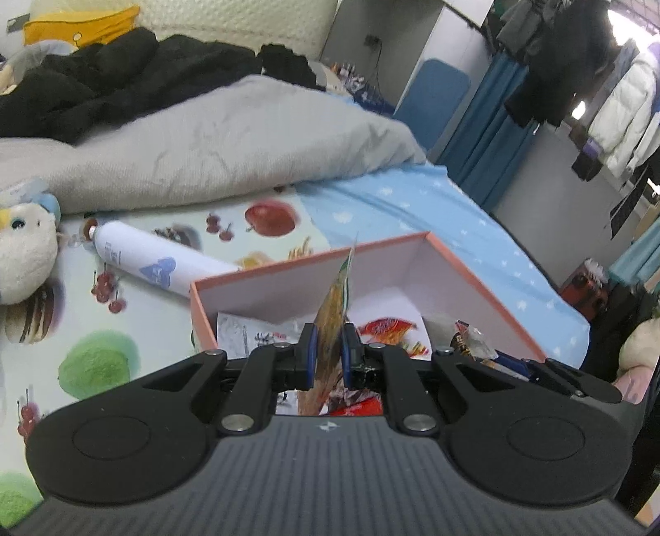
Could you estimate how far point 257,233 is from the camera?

48 centimetres or so.

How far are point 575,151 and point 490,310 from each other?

I get 200 centimetres.

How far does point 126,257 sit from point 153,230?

I'd say 10 centimetres.

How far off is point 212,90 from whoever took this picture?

Depth: 60 centimetres.

